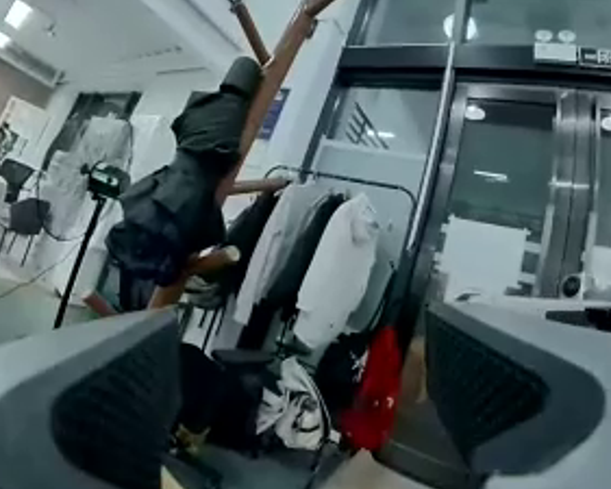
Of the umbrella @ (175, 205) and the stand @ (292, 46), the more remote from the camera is the stand.
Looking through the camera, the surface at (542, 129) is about 1.60m away.
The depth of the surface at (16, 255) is 2.93m.
